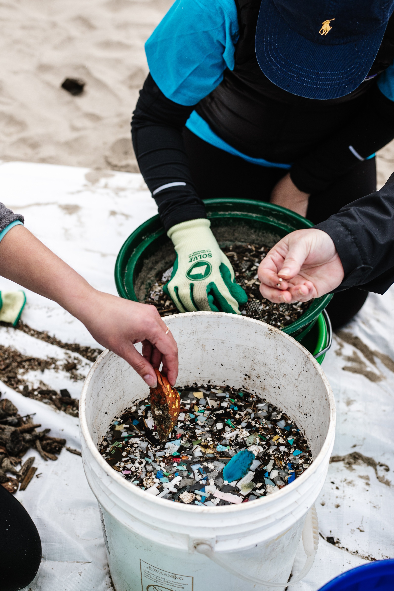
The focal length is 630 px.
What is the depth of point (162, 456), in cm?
92.5
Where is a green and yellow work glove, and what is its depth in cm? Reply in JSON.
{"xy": [202, 271], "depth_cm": 106.1}
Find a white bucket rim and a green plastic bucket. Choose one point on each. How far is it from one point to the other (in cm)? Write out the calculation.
White bucket rim: pixel (227, 507), depth ~ 71.4 cm
Green plastic bucket: pixel (227, 233), depth ~ 124.6 cm
Gap across the image ~ 36.2 cm
Depth gap = 124.6 - 71.4 = 53.2 cm
Distance = sqrt(gap across the image**2 + depth gap**2) = sqrt(36.2**2 + 53.2**2) = 64.3 cm
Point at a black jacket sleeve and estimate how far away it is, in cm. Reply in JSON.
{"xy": [164, 155], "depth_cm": 112.3}
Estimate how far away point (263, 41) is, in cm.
94.1
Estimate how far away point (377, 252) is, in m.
0.913
